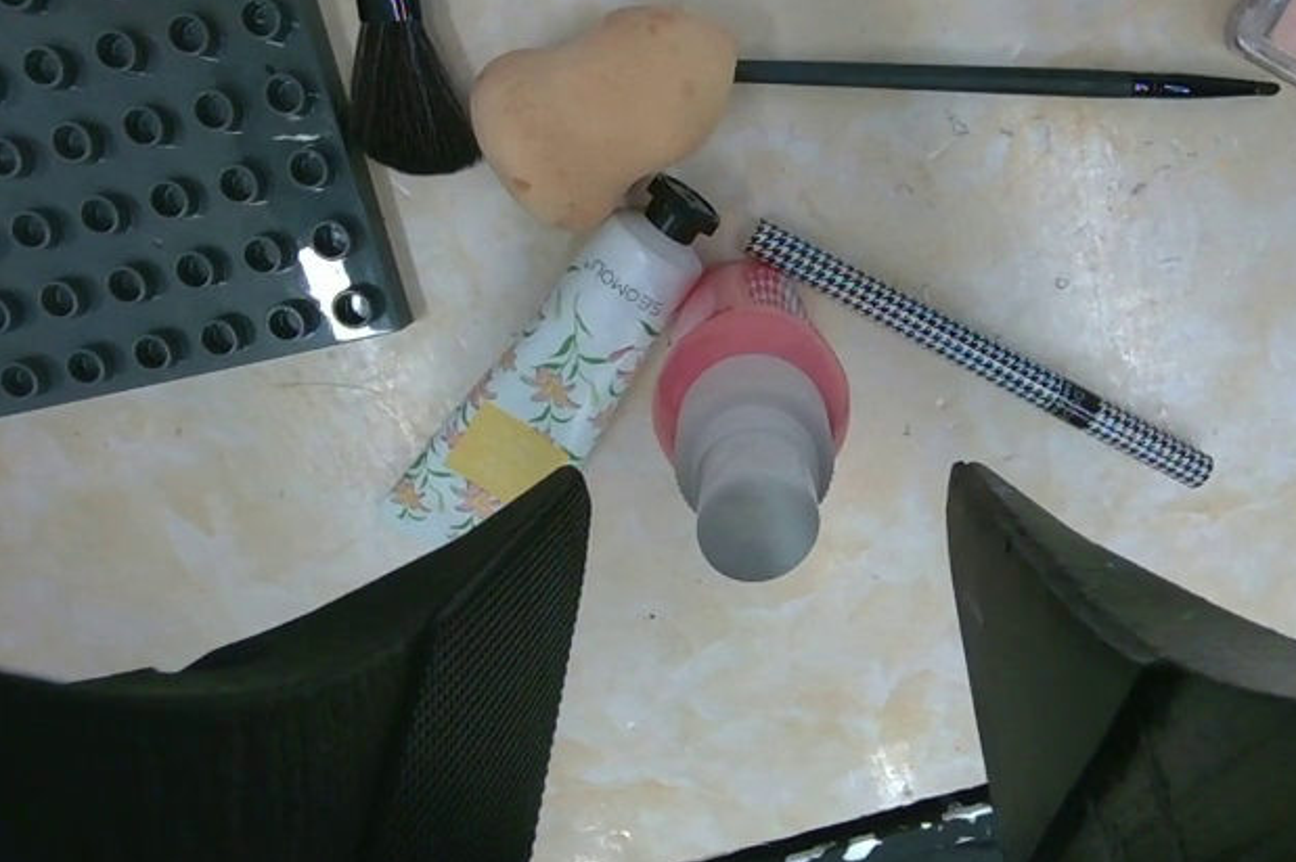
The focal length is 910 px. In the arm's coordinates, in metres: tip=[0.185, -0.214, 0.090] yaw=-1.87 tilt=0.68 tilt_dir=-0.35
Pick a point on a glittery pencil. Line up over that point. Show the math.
Glittery pencil: pixel (779, 247)
Spot straight below the gripper: (766, 485)
Offset right in the picture ≈ 0.006 m
Offset up in the picture ≈ 0.035 m
Picture right, in the arm's axes = (cos(yaw), sin(yaw)) = (cos(-1.87), sin(-1.87)) = (-0.295, -0.956)
Picture up, in the arm's axes = (-sin(yaw), cos(yaw)) = (0.956, -0.295)
Move = offset right · picture right + offset up · picture up = 0.006 · (-0.295, -0.956) + 0.035 · (0.956, -0.295) = (0.032, -0.016) m
Target = tip + move = (0.185, -0.214) + (0.032, -0.016) = (0.217, -0.230) m
Distance to move = √(0.032² + (-0.016)²) = 0.036 m
Already lined up (within 0.02 m)? 0.036 ≥ 0.02, so no
